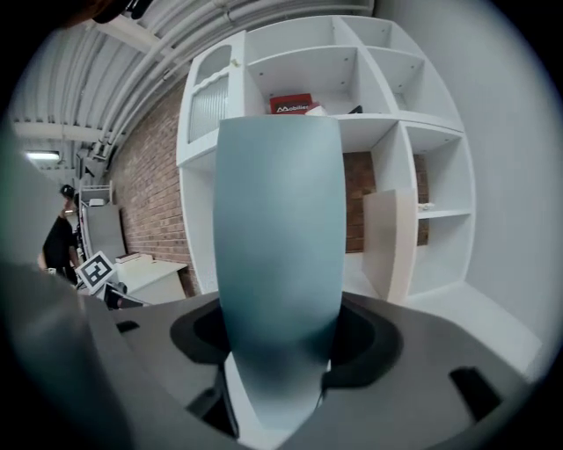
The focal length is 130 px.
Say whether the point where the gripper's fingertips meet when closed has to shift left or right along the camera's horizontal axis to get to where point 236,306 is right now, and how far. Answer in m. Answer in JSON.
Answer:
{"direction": "left", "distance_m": 0.017}

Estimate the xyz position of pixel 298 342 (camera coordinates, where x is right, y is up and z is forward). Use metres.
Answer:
(0.009, -0.070, 0.063)

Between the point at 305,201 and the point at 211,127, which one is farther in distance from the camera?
the point at 211,127

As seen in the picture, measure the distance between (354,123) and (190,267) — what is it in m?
1.250

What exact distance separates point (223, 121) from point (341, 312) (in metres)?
0.123

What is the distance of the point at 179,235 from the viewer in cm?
86.8

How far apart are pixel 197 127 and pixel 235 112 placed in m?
0.168

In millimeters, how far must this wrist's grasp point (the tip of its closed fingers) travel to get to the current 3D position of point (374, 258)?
426

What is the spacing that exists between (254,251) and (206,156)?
0.469m

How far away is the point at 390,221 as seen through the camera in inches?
11.14

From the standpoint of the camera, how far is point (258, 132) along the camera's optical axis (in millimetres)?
54

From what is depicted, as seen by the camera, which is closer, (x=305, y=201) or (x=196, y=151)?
(x=305, y=201)

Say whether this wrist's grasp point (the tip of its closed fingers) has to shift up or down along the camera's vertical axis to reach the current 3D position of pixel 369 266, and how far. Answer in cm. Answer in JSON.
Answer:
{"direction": "down", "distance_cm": 10.4}

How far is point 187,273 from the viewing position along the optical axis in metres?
0.902

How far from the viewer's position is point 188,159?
0.367 metres

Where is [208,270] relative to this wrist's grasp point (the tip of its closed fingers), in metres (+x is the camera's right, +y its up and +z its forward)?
(-0.308, -0.137, 0.384)

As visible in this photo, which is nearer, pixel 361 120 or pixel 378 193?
pixel 361 120

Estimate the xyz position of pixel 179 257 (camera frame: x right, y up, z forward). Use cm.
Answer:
(-86.0, -27.5, 90.5)

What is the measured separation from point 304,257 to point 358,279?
1.751ft

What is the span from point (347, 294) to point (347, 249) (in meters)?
0.591

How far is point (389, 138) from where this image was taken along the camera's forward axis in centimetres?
29.5

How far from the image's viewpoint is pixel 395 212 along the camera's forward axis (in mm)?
255

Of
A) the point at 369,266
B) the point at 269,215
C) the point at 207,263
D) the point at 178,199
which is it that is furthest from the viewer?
the point at 178,199

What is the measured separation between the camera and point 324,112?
294mm

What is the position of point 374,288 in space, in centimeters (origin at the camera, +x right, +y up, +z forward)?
(30.8, -22.0, 37.8)

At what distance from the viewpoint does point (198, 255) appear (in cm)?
45.3

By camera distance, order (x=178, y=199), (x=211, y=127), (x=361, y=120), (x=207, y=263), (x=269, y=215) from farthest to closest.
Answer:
(x=178, y=199) → (x=207, y=263) → (x=211, y=127) → (x=361, y=120) → (x=269, y=215)
